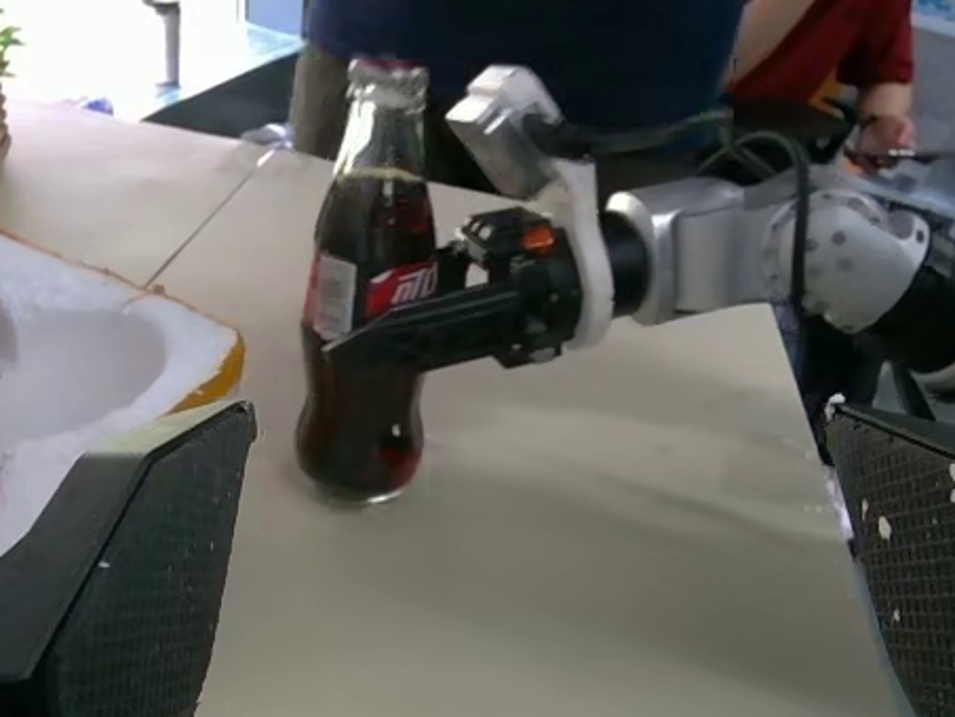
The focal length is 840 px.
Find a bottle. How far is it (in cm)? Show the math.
Location: (359, 441)
Endpoints: (352, 503), (390, 63)
Size in pixels = √((390 − 352)² + (503 − 63)²) = 442 px
Real size ≈ 18.5 cm
Distance = focal length × real size ÷ size in pixels = 840 × 18.5 ÷ 442 = 35.2 cm
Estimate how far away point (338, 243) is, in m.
0.315
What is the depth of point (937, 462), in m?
0.080
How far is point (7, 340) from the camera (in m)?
0.299
